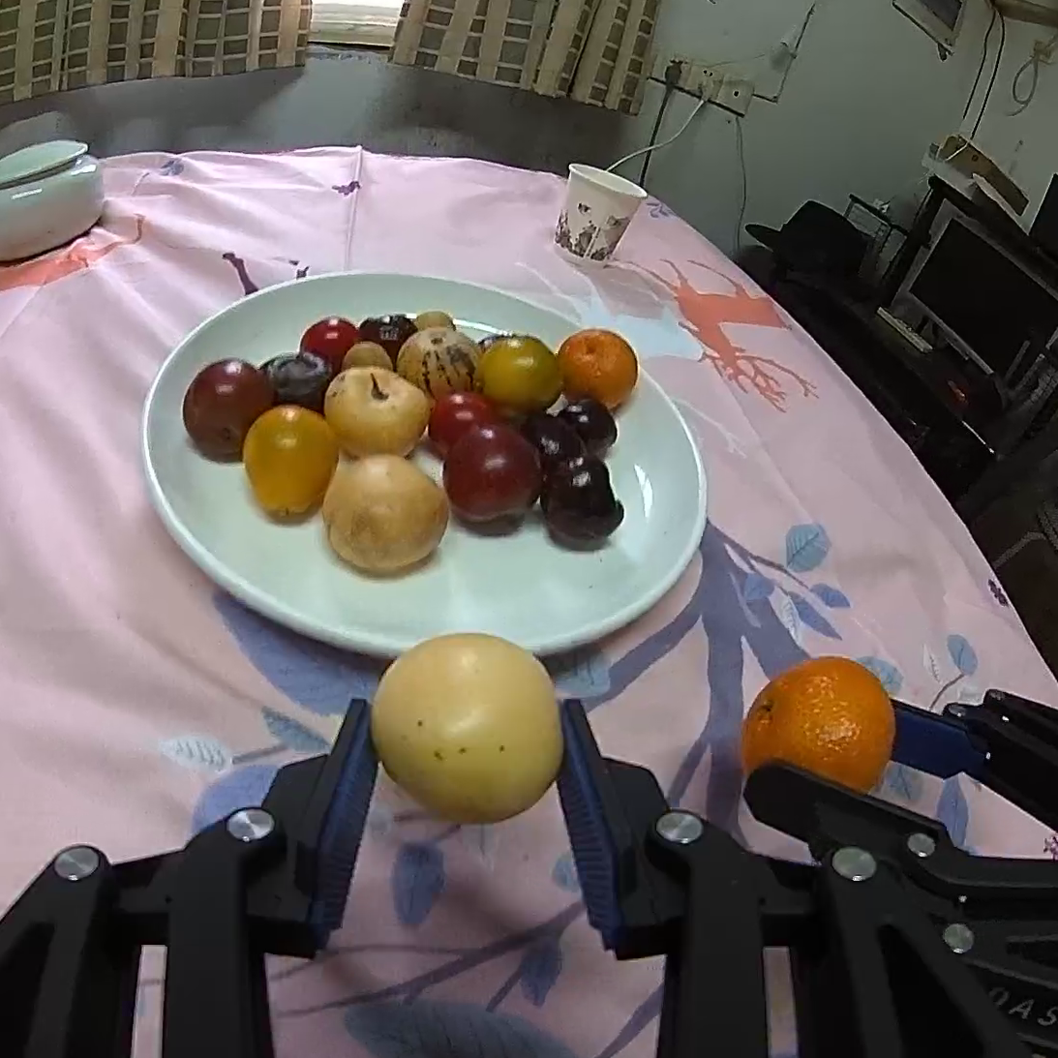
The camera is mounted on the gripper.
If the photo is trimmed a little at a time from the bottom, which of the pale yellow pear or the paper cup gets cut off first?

the pale yellow pear

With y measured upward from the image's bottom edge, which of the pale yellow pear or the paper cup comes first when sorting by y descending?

the paper cup

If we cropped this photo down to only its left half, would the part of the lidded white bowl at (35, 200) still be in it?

yes

